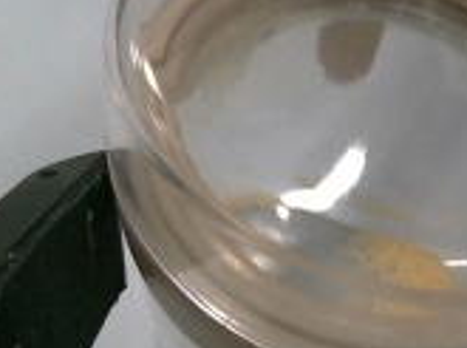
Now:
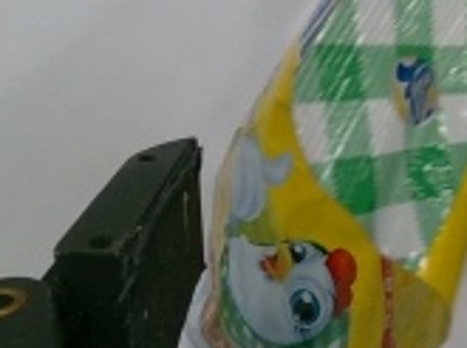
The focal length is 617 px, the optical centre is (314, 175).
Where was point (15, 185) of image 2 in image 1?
out of view
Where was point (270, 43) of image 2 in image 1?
out of view
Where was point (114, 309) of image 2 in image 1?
on the gripper
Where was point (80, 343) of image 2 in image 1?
on the gripper
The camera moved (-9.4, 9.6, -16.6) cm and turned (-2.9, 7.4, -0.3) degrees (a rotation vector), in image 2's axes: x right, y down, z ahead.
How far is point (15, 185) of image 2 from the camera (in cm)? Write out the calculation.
In image 1: out of view, so can't triangulate
Estimated depth ~ 24.2 cm
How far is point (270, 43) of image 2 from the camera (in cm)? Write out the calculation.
In image 1: out of view, so can't triangulate
Estimated depth ~ 30.9 cm
